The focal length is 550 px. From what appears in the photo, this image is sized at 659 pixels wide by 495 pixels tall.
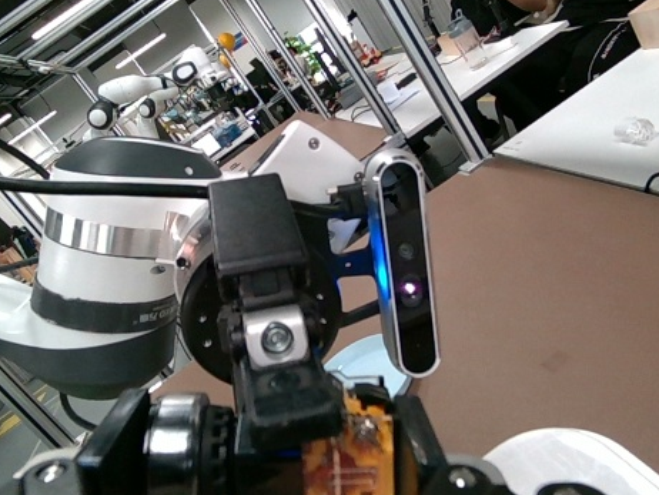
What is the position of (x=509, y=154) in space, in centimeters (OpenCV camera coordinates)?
(39.5, -20.5, 121.2)

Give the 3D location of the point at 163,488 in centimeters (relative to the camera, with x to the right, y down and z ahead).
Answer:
(-3.9, 5.7, 13.1)

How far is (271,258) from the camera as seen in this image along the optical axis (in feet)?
0.511

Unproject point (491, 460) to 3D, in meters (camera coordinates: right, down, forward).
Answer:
(0.113, 0.149, 0.397)

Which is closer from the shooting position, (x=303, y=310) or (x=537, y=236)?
(x=303, y=310)

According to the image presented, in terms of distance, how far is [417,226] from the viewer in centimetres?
21.7

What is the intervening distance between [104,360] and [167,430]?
0.692 ft

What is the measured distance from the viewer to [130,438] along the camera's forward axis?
13.9 centimetres

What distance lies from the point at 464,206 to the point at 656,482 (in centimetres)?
85.7

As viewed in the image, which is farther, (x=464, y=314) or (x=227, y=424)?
(x=464, y=314)

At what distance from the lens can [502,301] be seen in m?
0.804

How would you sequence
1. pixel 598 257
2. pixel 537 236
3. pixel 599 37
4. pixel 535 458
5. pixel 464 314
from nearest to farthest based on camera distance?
pixel 535 458
pixel 598 257
pixel 464 314
pixel 537 236
pixel 599 37

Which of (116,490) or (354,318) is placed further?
(354,318)

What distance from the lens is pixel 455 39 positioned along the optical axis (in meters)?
2.087

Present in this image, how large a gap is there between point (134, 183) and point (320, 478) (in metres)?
0.165

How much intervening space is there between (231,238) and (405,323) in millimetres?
93

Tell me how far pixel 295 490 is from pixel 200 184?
144 mm

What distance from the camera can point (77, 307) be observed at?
31.4cm

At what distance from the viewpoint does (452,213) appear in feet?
3.740

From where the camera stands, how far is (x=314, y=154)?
0.815 ft

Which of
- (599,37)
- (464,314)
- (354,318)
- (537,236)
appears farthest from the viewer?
(599,37)

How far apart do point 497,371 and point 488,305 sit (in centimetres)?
14.0

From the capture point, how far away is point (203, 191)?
0.773 ft
